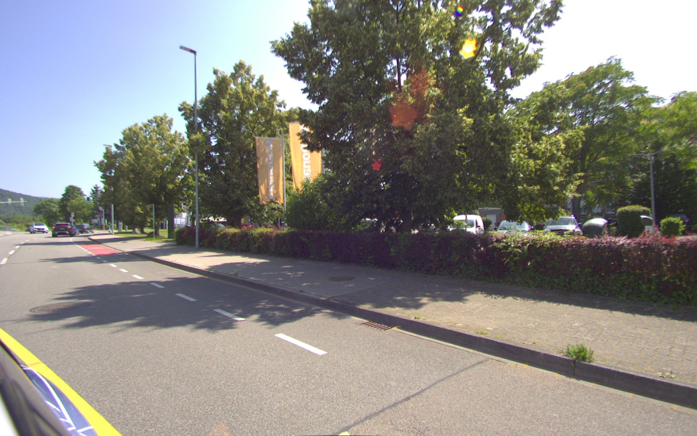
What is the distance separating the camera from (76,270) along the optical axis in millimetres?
11838

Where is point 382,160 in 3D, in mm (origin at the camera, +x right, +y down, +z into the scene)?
(1233, -1694, 11258)

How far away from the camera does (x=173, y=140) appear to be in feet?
103

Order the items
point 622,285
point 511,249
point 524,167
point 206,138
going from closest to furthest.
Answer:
point 622,285
point 511,249
point 524,167
point 206,138

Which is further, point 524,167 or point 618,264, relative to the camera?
point 524,167

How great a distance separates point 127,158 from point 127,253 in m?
14.8

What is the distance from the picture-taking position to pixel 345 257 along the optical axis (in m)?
10.6

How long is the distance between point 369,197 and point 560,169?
5801 mm

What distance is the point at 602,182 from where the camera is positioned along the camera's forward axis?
33.6 meters

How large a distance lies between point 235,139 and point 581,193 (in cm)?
1632

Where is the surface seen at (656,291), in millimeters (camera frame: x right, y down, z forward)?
(4817, 1110, 5563)

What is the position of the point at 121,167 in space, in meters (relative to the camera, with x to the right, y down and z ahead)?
(-18.46, -4.00, 30.21)

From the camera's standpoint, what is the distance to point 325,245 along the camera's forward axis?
1145cm

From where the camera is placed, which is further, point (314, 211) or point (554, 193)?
point (314, 211)

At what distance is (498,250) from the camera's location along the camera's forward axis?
7268 mm

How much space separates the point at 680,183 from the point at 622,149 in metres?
4.77

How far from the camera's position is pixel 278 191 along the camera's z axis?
20.1 metres

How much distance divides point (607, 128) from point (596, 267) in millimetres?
31867

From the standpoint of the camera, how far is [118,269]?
11.9 meters

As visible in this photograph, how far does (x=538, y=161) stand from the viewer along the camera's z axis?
877cm

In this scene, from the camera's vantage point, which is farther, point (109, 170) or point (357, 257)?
point (109, 170)

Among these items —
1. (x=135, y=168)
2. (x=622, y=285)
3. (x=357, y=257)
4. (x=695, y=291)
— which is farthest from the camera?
(x=135, y=168)

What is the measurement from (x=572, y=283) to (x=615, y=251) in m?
0.85
